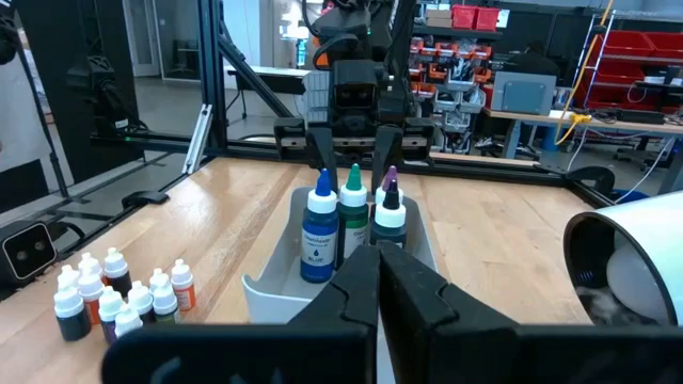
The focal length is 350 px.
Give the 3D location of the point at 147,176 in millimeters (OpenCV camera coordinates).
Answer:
(-1596, -136, 2803)

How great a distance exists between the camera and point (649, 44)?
3447mm

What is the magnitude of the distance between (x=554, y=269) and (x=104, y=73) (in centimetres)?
85.6

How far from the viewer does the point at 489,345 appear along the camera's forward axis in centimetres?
4.1

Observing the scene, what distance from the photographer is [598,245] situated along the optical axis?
11.07 inches

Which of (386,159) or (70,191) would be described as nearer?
(386,159)

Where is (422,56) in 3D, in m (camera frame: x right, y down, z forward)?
(0.480, -0.837, 2.102)

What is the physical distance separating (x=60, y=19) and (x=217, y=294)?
108.20 inches

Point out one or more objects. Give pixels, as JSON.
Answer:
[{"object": "large white cup", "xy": [630, 256]}]

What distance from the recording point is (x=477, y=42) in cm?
204.5

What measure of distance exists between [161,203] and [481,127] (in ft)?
7.865

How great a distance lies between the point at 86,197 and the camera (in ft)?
7.843

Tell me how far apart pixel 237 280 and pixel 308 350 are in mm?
351

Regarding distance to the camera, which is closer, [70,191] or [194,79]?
[70,191]

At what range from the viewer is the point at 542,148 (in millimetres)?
3629

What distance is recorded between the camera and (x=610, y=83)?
11.801ft

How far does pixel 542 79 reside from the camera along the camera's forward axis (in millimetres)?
2024

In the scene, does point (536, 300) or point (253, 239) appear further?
point (253, 239)
